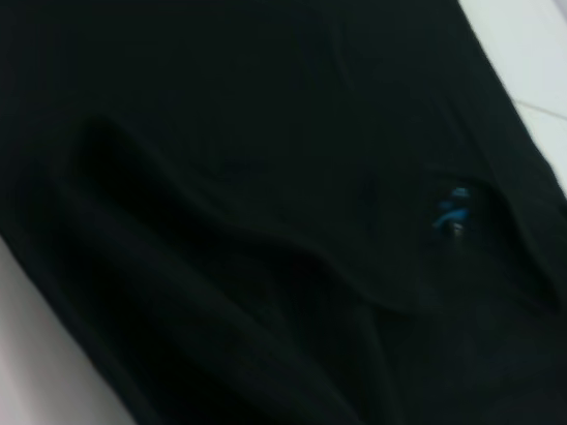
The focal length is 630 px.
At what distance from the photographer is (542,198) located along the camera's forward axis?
50.8cm

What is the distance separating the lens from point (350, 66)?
1.384 ft

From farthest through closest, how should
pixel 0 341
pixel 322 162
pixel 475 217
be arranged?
1. pixel 475 217
2. pixel 322 162
3. pixel 0 341

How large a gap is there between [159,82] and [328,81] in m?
0.13

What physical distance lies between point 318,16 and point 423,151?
11.6 centimetres

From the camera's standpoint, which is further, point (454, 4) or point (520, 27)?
point (520, 27)

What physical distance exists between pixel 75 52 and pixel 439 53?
1.102 ft

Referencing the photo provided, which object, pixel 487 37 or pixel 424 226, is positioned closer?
pixel 424 226

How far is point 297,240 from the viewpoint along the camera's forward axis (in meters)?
0.29

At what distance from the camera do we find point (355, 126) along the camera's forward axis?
0.39 meters

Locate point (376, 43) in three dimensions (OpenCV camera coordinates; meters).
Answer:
(0.068, -0.124, 0.463)

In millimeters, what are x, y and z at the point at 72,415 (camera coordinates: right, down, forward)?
(-65, 63, 197)

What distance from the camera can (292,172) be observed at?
329 millimetres

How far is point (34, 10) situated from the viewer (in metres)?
0.27

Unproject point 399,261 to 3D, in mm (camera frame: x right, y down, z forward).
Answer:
(64, 27, 345)

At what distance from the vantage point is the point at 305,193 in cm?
32.6

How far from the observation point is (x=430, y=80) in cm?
48.6

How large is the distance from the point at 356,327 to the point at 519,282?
0.569ft

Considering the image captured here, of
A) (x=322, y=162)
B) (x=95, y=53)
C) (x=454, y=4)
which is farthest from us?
(x=454, y=4)

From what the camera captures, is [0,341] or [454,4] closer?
[0,341]

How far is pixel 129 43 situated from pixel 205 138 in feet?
0.18

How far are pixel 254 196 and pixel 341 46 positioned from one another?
6.94 inches

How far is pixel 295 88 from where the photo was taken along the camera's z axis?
36.8 cm
